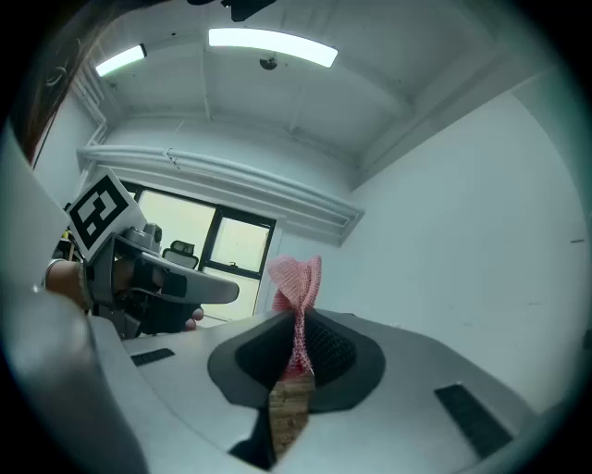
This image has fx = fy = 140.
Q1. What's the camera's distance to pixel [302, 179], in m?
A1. The depth is 2.161 meters.

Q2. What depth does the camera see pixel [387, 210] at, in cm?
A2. That's 145.8 centimeters.

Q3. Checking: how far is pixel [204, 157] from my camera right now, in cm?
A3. Depth: 135.9 centimeters.

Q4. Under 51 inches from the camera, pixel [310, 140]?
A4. nope

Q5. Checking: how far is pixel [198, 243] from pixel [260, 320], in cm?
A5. Looks like 248.0 centimeters.

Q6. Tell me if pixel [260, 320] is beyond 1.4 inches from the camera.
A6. yep

